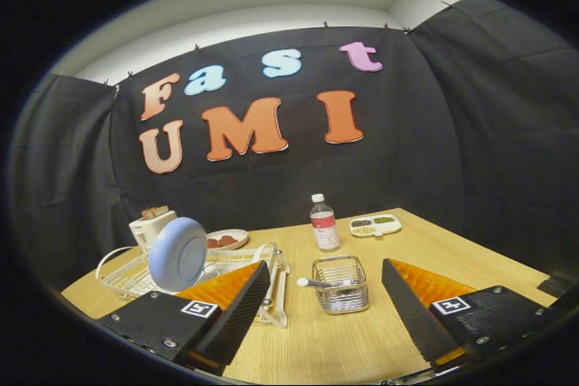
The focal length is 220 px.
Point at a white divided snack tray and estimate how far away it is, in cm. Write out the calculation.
Location: (374, 225)
Edge pixels: (349, 230), (400, 222)
Apparent size = √((400 − 349)² + (230 − 222)²) = 52 px
Real size ≈ 16.1 cm
Distance = focal length × real size / apparent size = 220 × 16.1 / 52 = 68.1 cm
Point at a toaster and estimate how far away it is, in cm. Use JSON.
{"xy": [151, 225], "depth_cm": 58.7}
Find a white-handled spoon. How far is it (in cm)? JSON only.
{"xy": [312, 283], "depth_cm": 27.3}
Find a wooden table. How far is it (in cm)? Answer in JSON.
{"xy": [460, 254], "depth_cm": 38.8}
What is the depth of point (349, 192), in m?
0.87
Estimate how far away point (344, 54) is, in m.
0.81
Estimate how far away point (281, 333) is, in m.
0.26
